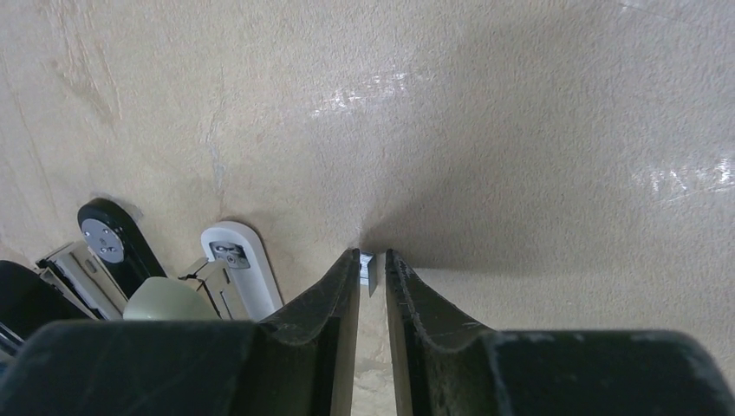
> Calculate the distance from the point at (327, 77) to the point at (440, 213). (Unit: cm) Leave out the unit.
6.1
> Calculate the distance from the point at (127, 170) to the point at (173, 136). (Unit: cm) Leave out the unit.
4.1
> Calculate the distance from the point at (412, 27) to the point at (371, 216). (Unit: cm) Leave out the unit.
6.7
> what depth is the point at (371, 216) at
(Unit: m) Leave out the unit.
0.145
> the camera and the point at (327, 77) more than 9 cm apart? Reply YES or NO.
YES
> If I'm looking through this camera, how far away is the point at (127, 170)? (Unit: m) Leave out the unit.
0.181
